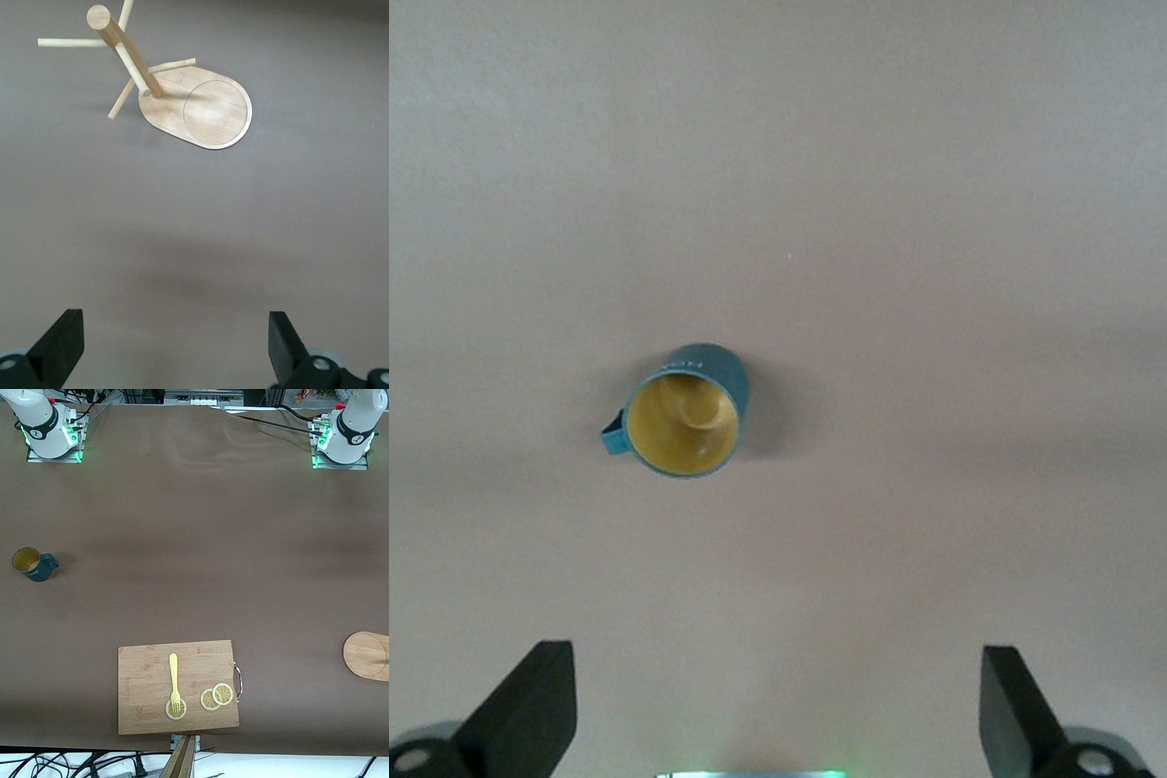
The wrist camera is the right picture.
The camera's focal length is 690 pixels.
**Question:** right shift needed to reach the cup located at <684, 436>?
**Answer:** no

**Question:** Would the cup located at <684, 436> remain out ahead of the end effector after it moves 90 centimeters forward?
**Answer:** no

